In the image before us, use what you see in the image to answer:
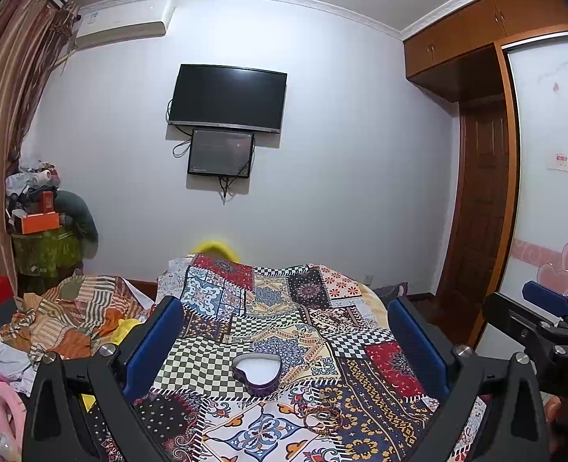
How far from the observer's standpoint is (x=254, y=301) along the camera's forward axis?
810 mm

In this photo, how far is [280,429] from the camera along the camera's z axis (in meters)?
0.258

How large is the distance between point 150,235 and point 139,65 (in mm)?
1243

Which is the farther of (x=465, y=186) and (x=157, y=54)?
(x=465, y=186)

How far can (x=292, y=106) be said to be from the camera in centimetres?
151.3

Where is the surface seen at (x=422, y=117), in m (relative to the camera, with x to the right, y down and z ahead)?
(1.219, -0.997, 1.738)

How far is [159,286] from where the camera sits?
713 millimetres

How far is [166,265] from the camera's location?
154.2cm

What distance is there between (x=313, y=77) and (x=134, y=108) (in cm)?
128.1

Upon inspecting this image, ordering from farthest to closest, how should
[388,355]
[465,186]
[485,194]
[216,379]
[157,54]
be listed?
[465,186], [485,194], [157,54], [388,355], [216,379]

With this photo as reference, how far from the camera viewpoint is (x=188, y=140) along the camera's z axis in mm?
1421

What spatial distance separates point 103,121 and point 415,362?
1945mm

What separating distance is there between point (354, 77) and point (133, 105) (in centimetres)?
162.9

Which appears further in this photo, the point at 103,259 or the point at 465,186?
the point at 465,186

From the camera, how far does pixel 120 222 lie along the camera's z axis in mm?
1409

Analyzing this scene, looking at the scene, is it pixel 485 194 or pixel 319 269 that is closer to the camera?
pixel 319 269

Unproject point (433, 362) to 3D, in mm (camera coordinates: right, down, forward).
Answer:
(56, 49, 69)

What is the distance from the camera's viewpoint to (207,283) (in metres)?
0.755

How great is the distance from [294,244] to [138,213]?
3.642 ft

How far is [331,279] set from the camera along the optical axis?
96.4 cm

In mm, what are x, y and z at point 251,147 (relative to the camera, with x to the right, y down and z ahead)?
(-202, -519, 1448)

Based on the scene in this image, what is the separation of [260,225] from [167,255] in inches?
26.88

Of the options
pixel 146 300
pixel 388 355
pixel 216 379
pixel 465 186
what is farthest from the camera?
pixel 465 186
